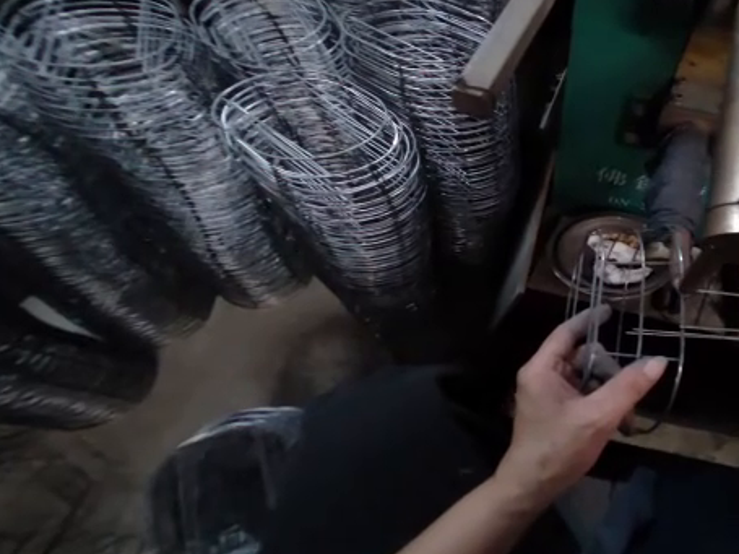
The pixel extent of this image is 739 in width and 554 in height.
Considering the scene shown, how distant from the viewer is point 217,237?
3.131 feet

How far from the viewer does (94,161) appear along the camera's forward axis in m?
0.819

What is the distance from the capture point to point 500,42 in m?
0.348

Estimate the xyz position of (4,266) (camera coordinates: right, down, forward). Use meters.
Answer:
(-0.426, -0.038, 0.930)

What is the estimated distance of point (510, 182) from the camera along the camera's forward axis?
0.726 m

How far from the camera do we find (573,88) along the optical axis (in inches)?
22.35

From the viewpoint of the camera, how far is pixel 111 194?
92.0 centimetres

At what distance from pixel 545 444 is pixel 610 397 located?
4.9 cm

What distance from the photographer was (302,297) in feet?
4.024

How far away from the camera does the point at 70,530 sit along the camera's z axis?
1.104 meters

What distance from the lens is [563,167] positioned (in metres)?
0.786

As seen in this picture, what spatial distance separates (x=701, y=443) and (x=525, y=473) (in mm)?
626

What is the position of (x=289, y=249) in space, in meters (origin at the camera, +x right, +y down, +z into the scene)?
(-0.126, -0.070, 1.062)

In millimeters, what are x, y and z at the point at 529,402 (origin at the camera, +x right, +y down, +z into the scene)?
(95, 103, 326)
